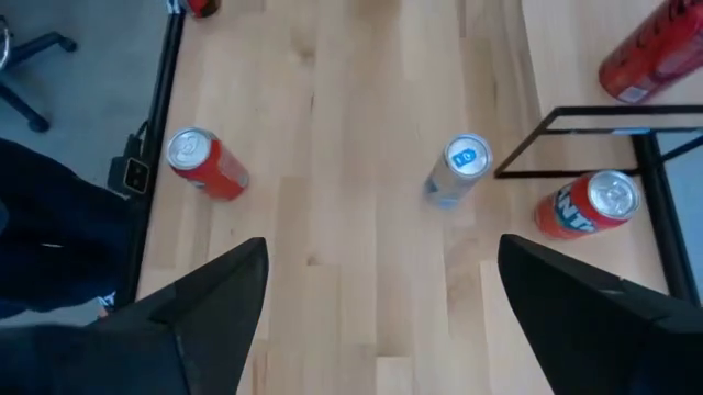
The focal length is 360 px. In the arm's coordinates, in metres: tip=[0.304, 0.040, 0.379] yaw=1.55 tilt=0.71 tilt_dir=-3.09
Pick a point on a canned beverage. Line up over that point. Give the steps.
Canned beverage: at (201, 160)
Spot straight below the gripper: (377, 310)
Offset right in the picture ≈ -0.197 m
Offset up in the picture ≈ 0.159 m
Picture right, in the arm's axes = (cos(yaw), sin(yaw)) = (cos(1.55), sin(1.55)) = (0.021, 1.000)
Picture up, in the arm's axes = (-sin(yaw), cos(yaw)) = (-1.000, 0.021)
Move = offset right × picture right + offset up × picture up = -0.197 × (0.021, 1.000) + 0.159 × (-1.000, 0.021) = (-0.163, -0.194) m
Target = tip + move = (0.304, 0.040) + (-0.163, -0.194) = (0.141, -0.154) m
Length of the move = √((-0.163)² + (-0.194)²) = 0.253 m
Lined up before moving (within 0.02 m)? 0.253 ≥ 0.02, so no
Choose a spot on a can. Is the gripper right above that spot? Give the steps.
Can: at (594, 204)
Spot straight below the gripper: (377, 310)
Offset right in the picture ≈ 0.234 m
Offset up in the picture ≈ 0.102 m
Picture right, in the arm's axes = (cos(yaw), sin(yaw)) = (cos(1.55), sin(1.55)) = (0.021, 1.000)
Picture up, in the arm's axes = (-sin(yaw), cos(yaw)) = (-1.000, 0.021)
Move = offset right × picture right + offset up × picture up = 0.234 × (0.021, 1.000) + 0.102 × (-1.000, 0.021) = (-0.097, 0.236) m
Target = tip + move = (0.304, 0.040) + (-0.097, 0.236) = (0.207, 0.276) m
Length of the move = √((-0.097)² + 0.236²) = 0.255 m
Lined up (within 0.02 m)? 0.255 ≥ 0.02, so no
